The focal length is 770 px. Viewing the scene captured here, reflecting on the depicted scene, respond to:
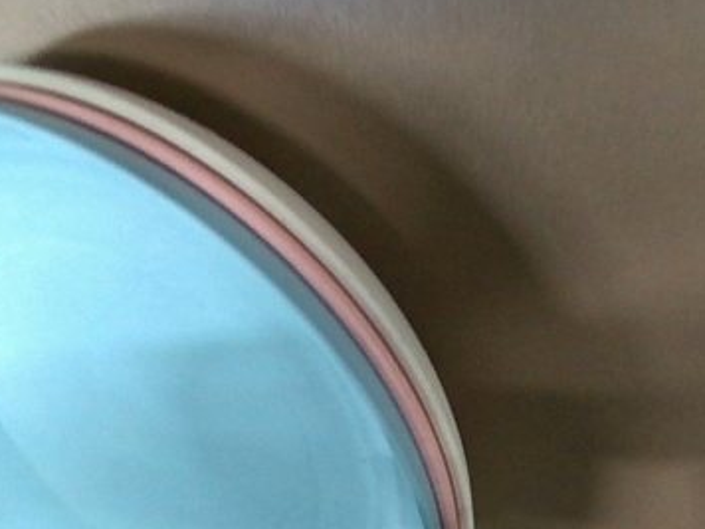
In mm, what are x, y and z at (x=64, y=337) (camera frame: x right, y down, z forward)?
(-75, 20, 204)

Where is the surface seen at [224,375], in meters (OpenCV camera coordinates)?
(-0.030, 0.027, 0.183)

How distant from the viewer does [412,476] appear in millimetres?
141

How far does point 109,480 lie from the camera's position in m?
0.228

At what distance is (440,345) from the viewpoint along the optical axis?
0.581 ft

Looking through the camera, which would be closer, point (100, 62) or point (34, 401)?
point (100, 62)

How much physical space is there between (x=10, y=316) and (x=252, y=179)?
0.340 feet

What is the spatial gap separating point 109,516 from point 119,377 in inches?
2.46

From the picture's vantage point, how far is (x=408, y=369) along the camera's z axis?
147 millimetres

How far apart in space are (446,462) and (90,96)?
0.097 metres

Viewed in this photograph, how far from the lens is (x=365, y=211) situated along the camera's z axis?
0.169m

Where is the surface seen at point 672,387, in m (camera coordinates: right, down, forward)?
(0.067, 0.026, 0.155)

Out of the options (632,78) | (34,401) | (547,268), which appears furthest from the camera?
(34,401)

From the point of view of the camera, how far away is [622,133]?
137mm

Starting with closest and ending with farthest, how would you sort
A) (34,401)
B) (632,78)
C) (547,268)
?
(632,78) → (547,268) → (34,401)

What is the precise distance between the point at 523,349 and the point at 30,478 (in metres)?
0.167

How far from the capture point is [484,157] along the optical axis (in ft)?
0.496

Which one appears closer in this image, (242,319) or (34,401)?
(242,319)

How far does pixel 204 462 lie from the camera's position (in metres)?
0.203

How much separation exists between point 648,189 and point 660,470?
0.068 meters

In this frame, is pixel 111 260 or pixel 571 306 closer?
pixel 571 306

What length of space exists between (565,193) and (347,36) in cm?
5.2

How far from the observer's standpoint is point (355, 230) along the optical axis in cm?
17.2
